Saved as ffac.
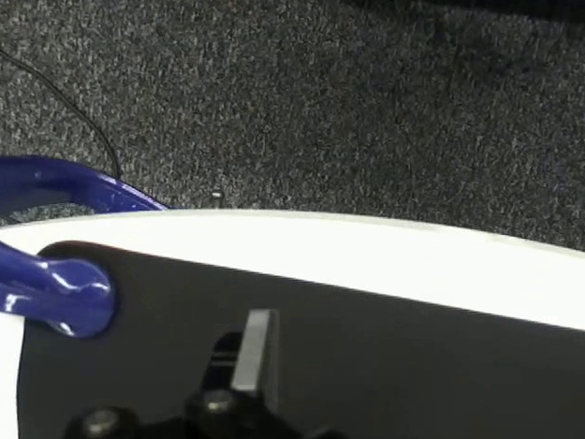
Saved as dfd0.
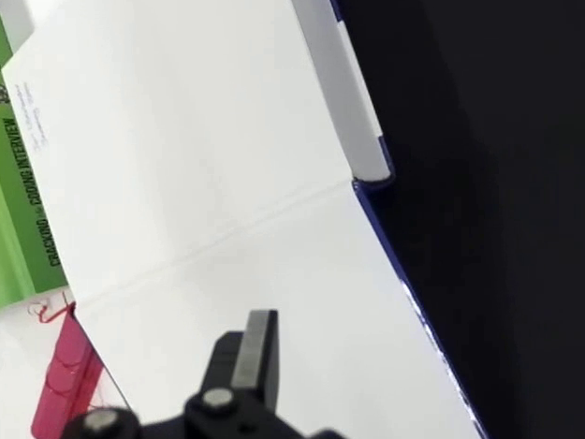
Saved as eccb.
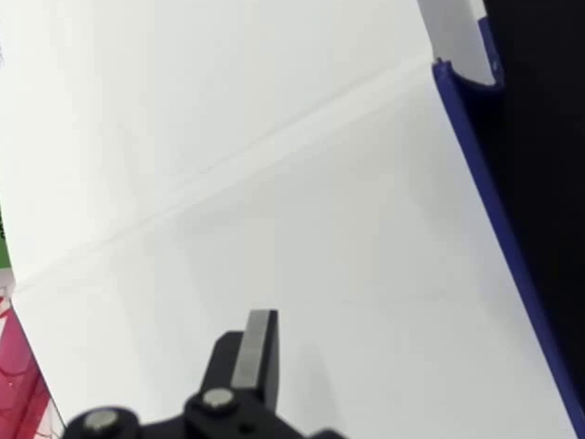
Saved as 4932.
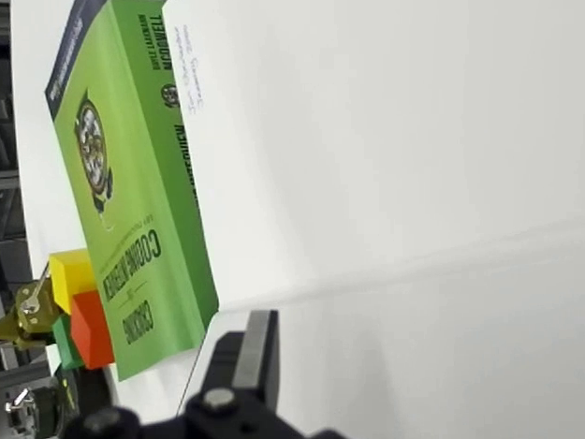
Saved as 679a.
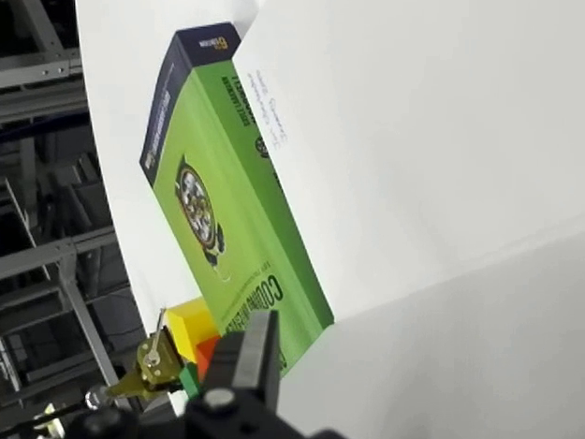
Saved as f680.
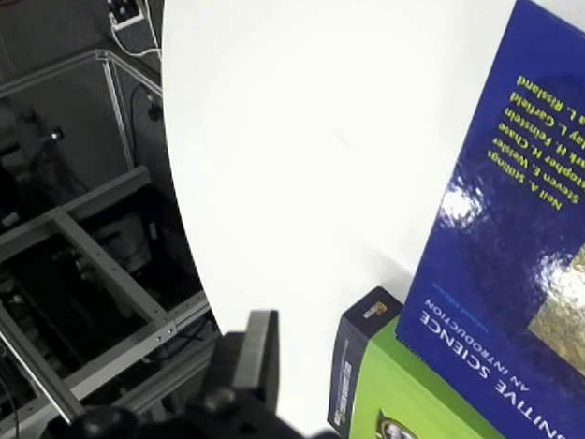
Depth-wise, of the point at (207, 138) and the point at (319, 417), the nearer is the point at (207, 138).
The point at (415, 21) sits 13.8 in from the camera.
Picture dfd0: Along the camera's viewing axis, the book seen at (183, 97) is 13.7 in out.
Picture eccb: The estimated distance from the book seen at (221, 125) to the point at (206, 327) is 2.8 in.
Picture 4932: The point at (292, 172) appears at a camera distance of 11.1 in.
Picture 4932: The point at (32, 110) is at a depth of 30.9 in.
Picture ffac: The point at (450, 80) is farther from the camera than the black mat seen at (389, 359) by 26.8 in.
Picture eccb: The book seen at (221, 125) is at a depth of 8.5 in.
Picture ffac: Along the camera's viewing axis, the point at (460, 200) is 36.7 in out.
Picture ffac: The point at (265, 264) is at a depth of 9.2 in.
